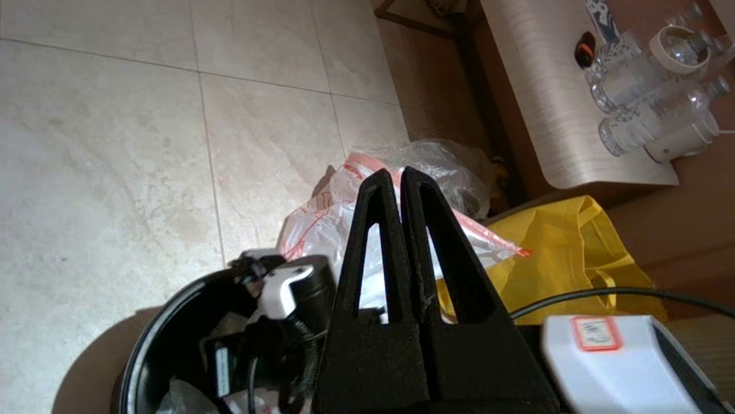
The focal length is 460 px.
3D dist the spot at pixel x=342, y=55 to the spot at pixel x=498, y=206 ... 53.5 centimetres
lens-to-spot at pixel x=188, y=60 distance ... 90.0 centimetres
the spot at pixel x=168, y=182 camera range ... 77.9 centimetres
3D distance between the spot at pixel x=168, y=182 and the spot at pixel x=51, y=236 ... 19.3 centimetres
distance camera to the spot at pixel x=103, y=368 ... 62.7 centimetres
